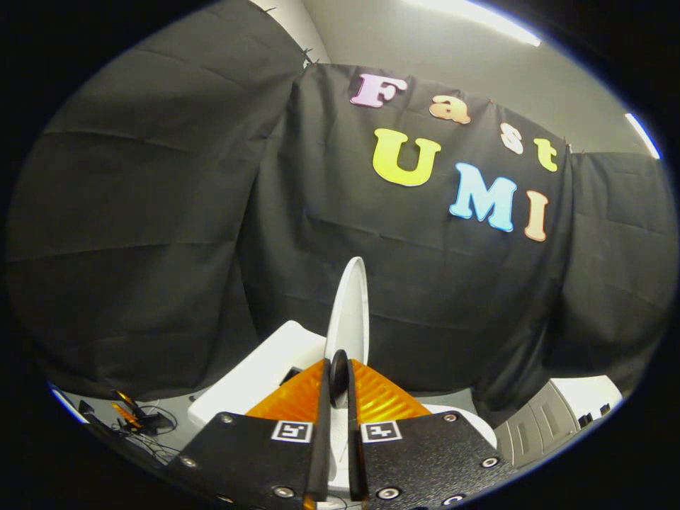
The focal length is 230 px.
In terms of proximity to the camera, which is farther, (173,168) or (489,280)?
(489,280)

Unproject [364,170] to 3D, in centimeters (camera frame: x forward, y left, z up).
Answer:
(99.9, -11.0, 44.7)

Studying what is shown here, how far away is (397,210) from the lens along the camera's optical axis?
988mm

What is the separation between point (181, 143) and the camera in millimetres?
600

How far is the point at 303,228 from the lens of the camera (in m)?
1.026

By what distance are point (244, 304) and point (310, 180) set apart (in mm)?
751

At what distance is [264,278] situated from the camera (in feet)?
3.355

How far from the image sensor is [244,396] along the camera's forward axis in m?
0.228

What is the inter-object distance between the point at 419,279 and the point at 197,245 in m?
0.939

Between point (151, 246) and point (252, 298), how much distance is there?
58.9cm

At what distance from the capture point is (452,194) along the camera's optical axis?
3.185 feet

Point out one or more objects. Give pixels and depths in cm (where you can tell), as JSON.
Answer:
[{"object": "black cloth wall", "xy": [168, 212], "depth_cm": 64.4}, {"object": "toilet lid", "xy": [348, 312]}]

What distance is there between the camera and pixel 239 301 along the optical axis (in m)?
1.030

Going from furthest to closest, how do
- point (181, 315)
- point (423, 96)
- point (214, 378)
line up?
point (423, 96)
point (214, 378)
point (181, 315)

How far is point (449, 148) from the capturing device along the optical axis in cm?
98.5

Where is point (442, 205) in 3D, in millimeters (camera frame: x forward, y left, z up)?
(973, -467, 267)

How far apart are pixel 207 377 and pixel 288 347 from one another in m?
0.840

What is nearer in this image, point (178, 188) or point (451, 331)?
point (178, 188)
